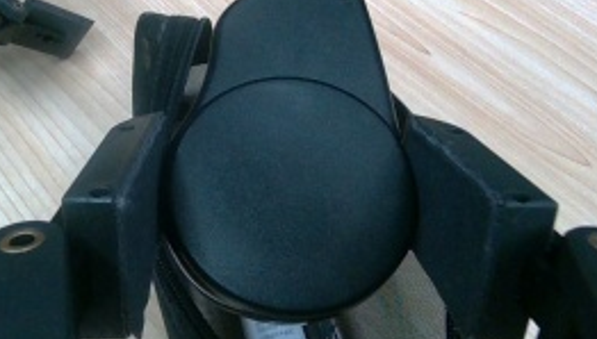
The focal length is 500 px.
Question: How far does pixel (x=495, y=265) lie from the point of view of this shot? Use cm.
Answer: 7.9 cm

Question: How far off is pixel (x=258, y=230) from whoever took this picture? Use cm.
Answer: 9.1 cm

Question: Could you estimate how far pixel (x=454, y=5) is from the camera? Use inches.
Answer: 12.6 in

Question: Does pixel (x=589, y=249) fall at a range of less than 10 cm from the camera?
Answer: Yes

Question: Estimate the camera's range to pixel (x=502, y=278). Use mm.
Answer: 80 mm

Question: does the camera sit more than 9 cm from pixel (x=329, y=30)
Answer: Yes

